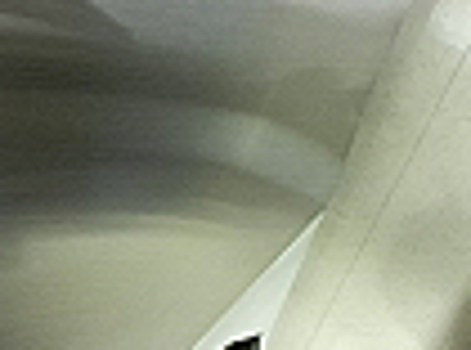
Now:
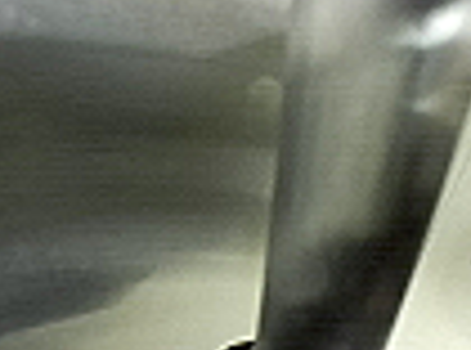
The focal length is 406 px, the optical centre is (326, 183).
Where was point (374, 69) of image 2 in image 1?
moved
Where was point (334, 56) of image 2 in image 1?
moved
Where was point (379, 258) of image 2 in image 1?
moved
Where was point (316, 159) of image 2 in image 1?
moved
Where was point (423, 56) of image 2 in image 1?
moved
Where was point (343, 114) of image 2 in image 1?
moved
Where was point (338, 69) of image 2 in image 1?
moved
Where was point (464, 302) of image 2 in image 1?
[403, 289]
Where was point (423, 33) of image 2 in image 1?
moved
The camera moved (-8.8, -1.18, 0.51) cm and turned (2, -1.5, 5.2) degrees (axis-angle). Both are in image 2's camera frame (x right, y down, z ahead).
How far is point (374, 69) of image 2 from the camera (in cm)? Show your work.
Same point in image 1: it moved, so can't triangulate
Depth by eye ≈ 6.7 cm
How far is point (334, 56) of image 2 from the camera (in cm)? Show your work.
Same point in image 1: it moved, so can't triangulate
Depth by eye ≈ 6.9 cm
